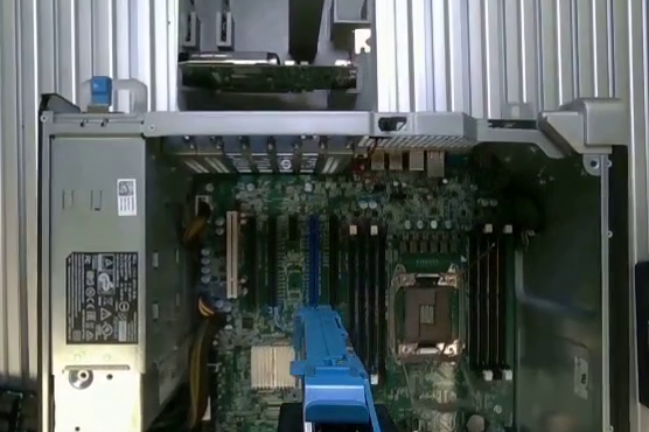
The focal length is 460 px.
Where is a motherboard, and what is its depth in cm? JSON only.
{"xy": [406, 251], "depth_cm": 47.1}
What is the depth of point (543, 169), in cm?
39.3
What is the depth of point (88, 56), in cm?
48.0
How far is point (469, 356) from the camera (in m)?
0.471
